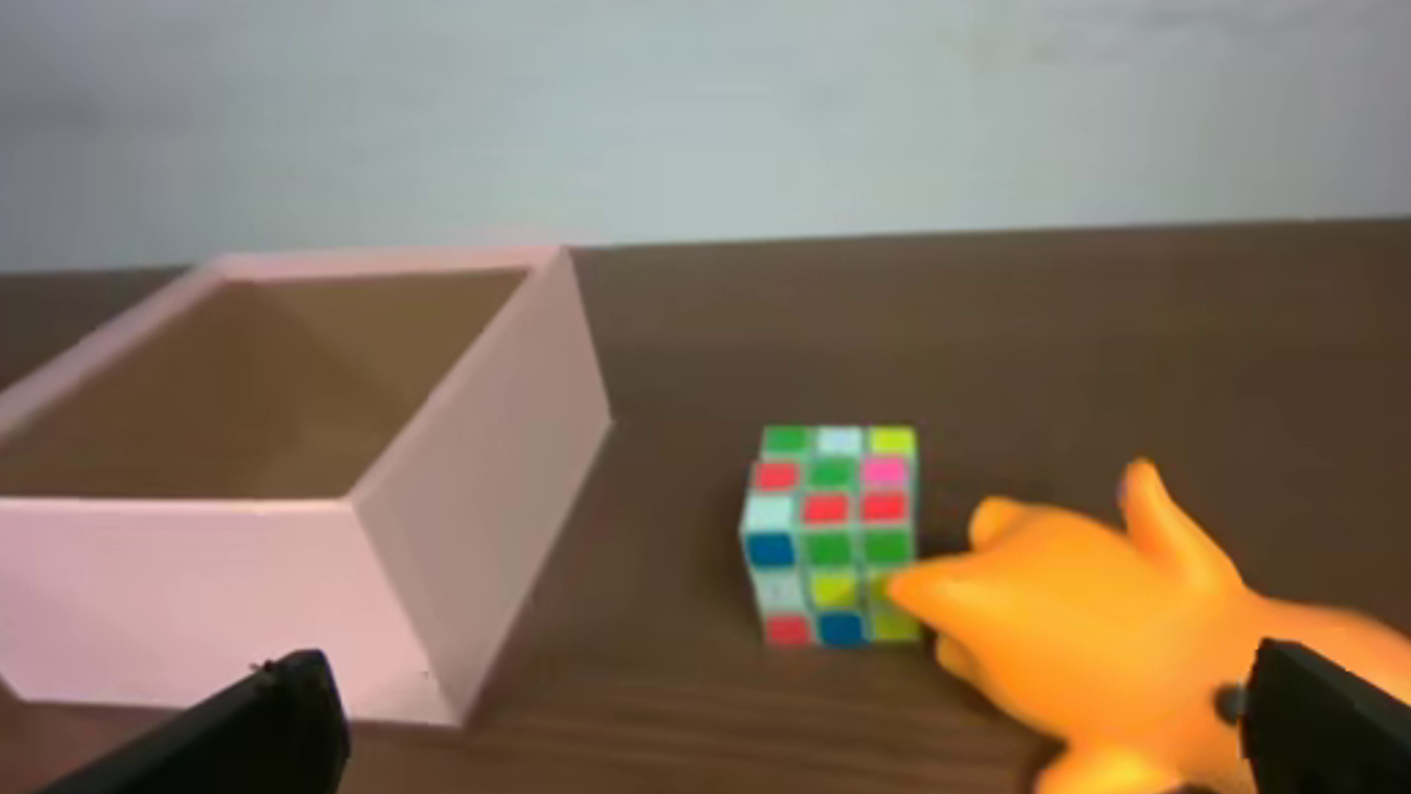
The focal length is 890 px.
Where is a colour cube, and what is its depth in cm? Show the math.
Pixel: (828, 514)
Endpoints: (827, 426), (830, 644)
Size in pixels = √((830 - 827)² + (644 - 426)²) = 218 px
Real size ≈ 7.9 cm
Distance from the camera = focal length · real size / size in pixels = 890 · 7.9 / 218 = 32.3 cm
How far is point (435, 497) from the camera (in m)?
0.30
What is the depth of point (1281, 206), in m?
0.57
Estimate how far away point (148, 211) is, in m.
0.72
